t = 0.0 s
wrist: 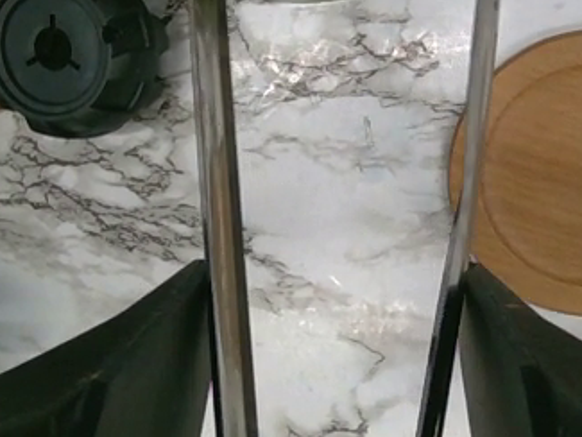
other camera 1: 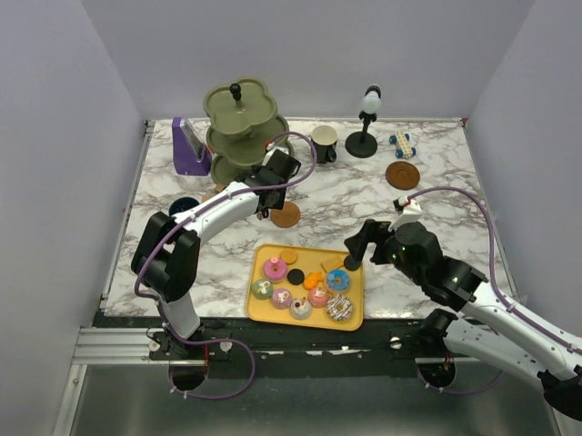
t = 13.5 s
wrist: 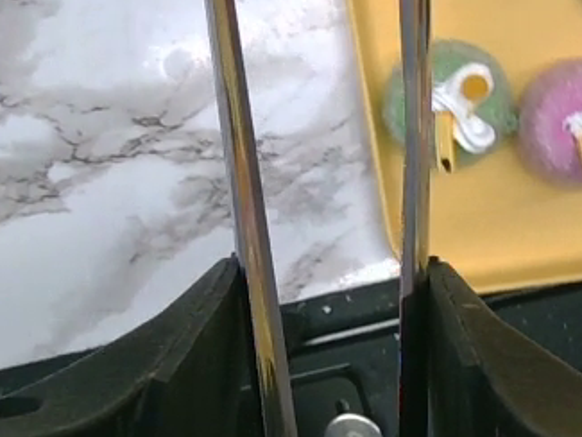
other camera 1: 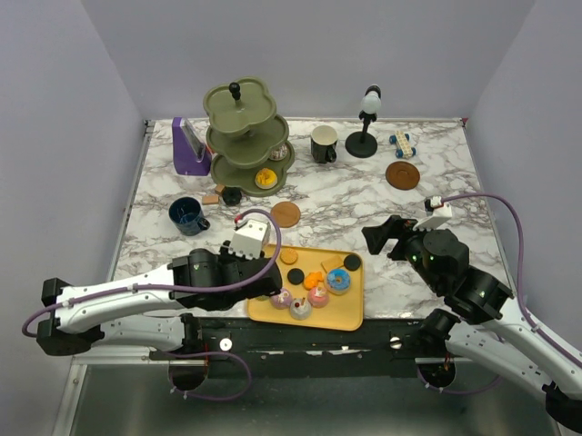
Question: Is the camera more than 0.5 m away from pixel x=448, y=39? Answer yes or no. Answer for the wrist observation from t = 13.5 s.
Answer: no

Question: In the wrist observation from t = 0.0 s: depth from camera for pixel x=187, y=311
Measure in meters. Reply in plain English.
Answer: About 0.126 m from the camera.

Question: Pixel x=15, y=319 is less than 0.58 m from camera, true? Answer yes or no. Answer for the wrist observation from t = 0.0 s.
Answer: yes

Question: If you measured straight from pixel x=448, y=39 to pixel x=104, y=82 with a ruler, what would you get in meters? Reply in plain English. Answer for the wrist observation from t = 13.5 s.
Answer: About 0.163 m.

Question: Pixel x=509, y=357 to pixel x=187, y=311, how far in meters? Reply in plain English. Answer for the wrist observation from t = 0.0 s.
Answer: 0.057 m

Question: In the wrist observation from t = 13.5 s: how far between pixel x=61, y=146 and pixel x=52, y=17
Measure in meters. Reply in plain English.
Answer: It comes to 0.061 m.

